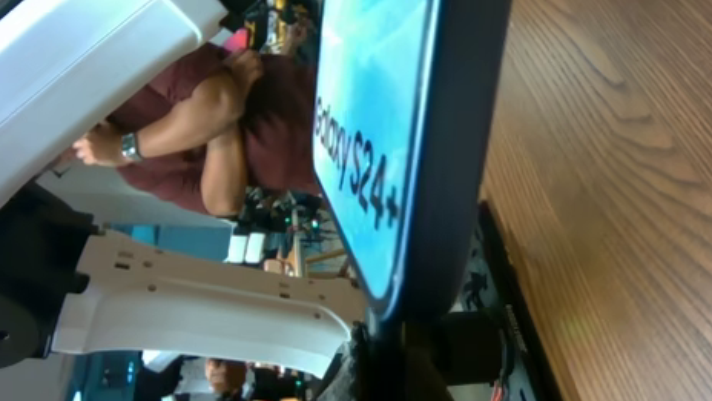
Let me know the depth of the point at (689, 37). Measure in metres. Roughly 0.291 metres
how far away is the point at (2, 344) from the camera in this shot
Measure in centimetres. Roughly 27.7 centimetres
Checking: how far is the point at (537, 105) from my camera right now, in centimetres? Roughly 44.4 centimetres
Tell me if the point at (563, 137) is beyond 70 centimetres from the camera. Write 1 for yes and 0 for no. 0
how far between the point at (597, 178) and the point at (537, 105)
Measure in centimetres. Roughly 10.8 centimetres
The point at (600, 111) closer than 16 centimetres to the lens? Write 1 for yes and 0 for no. 0
